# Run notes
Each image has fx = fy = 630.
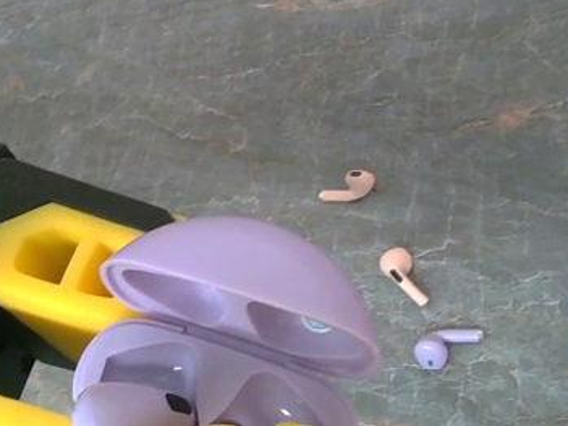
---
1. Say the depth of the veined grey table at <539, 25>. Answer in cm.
34.3
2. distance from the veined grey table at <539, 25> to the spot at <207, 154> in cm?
20.5
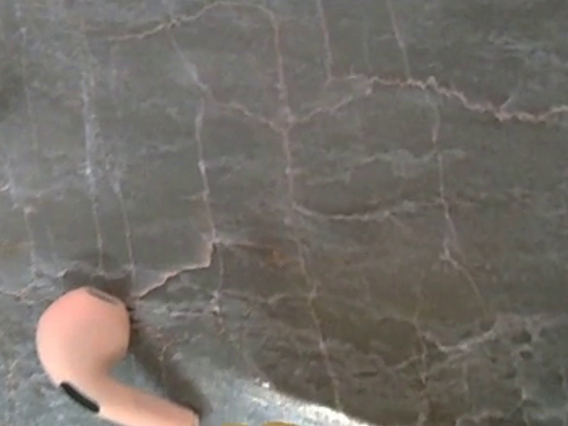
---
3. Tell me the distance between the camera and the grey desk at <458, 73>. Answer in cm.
8.7
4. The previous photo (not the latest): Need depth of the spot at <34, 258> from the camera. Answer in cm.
11.7
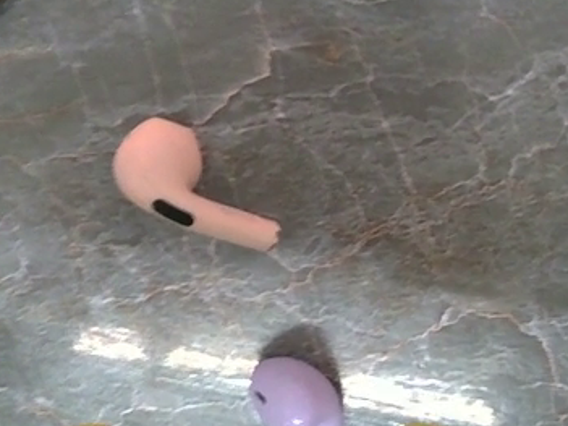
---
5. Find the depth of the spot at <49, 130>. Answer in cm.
12.2
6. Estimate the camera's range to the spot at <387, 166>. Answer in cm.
11.6
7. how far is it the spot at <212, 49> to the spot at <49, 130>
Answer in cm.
3.7
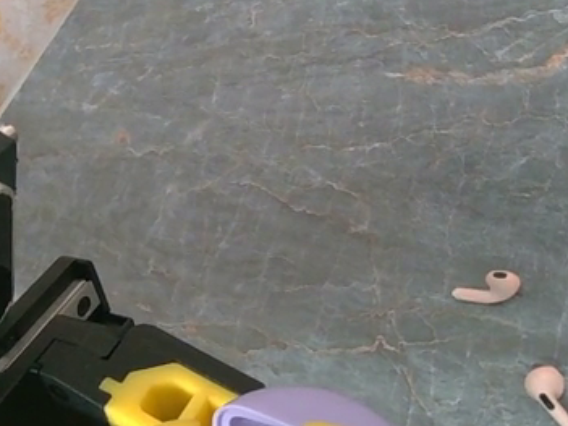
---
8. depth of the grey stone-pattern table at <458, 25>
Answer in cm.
38.9
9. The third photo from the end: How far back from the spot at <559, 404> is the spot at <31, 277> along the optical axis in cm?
2.5
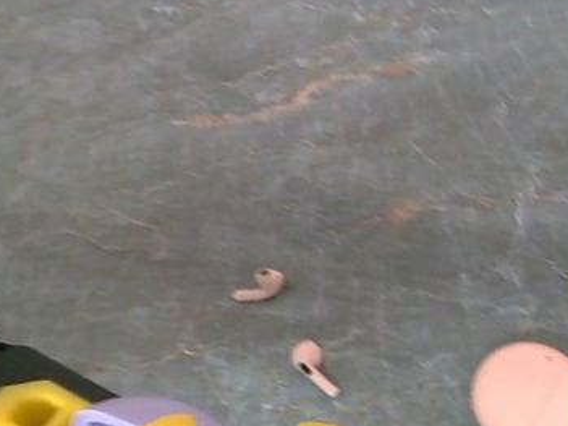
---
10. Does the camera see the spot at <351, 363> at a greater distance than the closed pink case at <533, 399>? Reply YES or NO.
YES
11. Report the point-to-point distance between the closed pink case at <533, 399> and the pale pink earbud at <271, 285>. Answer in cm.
14.8
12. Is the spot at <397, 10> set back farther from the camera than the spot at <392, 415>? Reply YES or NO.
YES
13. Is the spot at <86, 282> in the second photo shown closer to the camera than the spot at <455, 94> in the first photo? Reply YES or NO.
YES
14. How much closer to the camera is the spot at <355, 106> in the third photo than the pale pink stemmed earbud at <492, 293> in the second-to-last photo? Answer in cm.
19.7
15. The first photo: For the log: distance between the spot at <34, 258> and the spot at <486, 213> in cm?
25.5
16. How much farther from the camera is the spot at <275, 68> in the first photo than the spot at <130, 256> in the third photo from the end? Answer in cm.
27.6
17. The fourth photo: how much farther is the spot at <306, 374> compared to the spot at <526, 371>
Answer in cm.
5.0
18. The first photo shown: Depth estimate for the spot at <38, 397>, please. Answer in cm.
39.9
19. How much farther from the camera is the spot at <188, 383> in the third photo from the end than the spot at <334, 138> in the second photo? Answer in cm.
3.9
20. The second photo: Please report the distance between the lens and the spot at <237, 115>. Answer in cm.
9.8
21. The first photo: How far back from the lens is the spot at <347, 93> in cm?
37.7
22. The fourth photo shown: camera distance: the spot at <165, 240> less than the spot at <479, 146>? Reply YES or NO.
NO
